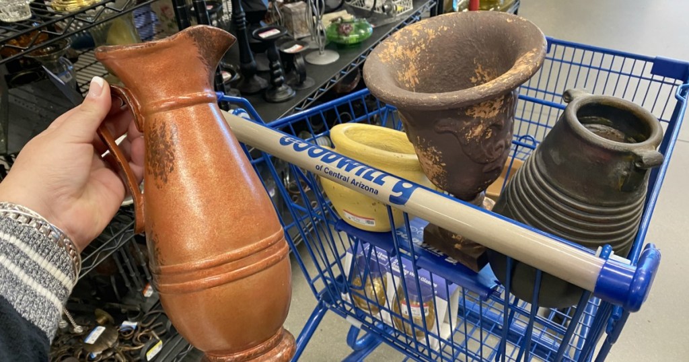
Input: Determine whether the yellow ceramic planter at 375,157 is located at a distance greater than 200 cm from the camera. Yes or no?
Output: no
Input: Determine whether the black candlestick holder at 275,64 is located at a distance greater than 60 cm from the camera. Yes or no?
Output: yes
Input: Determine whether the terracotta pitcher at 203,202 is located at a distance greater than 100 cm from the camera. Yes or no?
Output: no
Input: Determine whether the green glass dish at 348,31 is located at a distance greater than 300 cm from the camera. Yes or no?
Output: no
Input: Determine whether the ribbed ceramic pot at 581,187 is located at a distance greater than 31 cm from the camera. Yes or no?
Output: yes
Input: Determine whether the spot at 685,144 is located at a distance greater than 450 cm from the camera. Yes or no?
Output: no
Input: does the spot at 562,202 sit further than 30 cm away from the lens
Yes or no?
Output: yes
